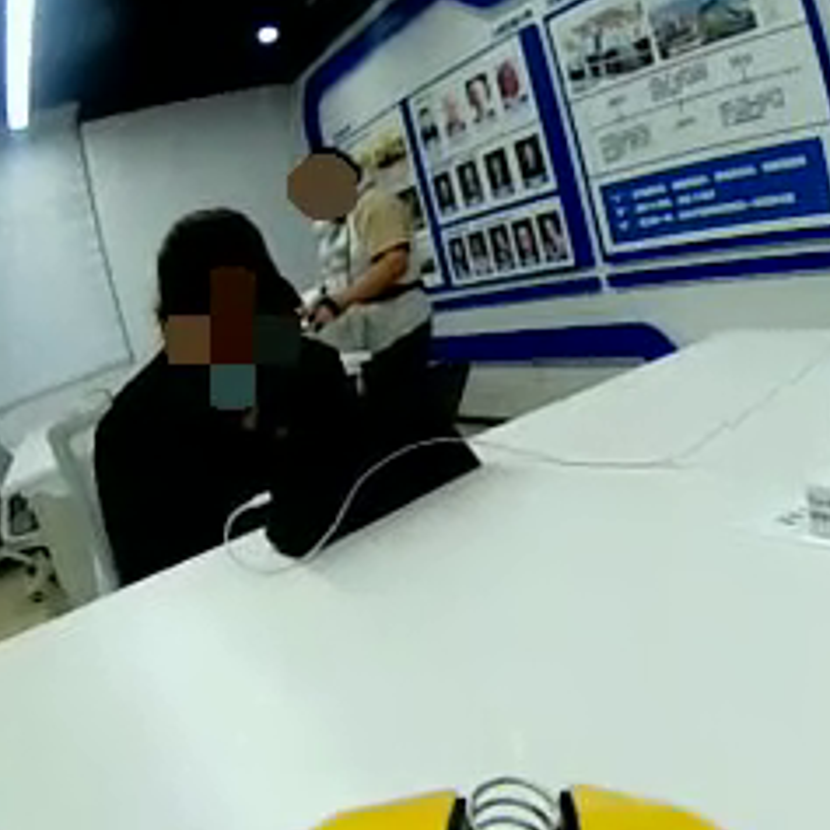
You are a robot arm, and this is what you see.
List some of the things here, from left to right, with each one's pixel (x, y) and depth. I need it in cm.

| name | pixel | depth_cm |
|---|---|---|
| gray office chair | [71, 443] | 117.6 |
| blue and white poster | [485, 159] | 331.8 |

